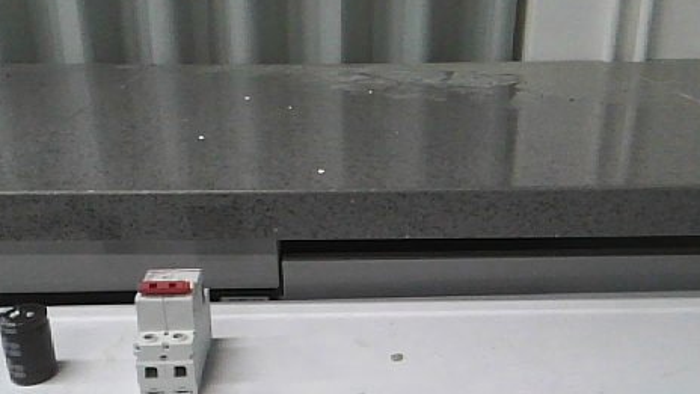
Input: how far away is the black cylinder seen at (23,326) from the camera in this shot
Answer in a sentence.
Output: Measured from the camera, the black cylinder seen at (23,326) is 45.7 cm away.
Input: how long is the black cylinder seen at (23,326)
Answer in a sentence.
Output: At full length, the black cylinder seen at (23,326) measures close to 5.1 cm.
